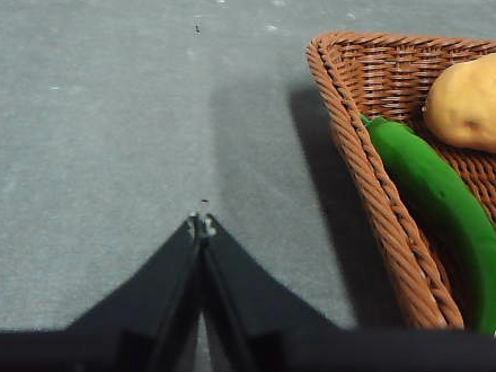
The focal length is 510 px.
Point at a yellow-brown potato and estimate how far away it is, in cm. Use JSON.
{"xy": [489, 104], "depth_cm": 30.6}
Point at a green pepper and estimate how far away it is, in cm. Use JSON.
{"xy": [446, 211], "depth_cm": 25.6}
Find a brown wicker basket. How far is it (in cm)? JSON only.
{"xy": [369, 73], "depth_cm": 36.9}
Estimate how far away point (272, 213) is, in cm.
29.7
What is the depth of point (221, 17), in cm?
53.2
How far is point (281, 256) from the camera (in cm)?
27.1
